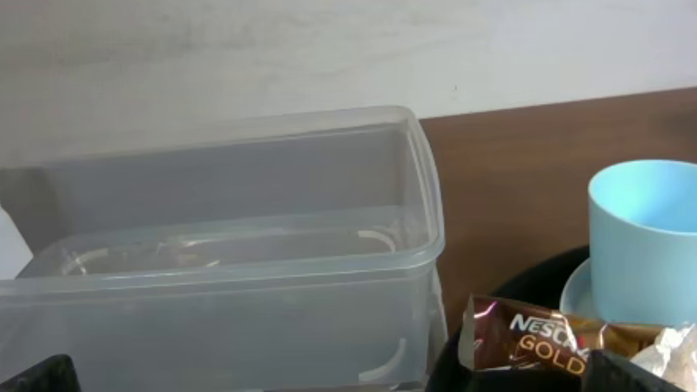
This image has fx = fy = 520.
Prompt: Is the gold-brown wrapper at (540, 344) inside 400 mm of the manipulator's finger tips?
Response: yes

